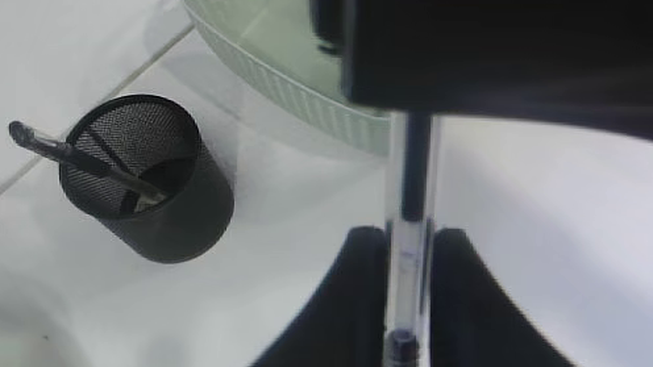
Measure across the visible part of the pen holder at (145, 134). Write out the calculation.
Physical size ≈ 12.4 cm
Edges: (81, 120), (224, 229)
Apparent size = √((224 − 81)² + (229 − 120)²) = 180 px
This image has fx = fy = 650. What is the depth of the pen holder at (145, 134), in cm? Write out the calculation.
Distance = focal length × physical size / apparent size = 650 × 12.4 / 180 = 44.8 cm
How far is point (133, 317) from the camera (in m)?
0.448
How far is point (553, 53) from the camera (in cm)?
8.0
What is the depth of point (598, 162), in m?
0.508
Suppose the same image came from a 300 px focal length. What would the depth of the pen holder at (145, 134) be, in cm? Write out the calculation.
Distance = focal length × physical size / apparent size = 300 × 12.4 / 180 = 20.7 cm
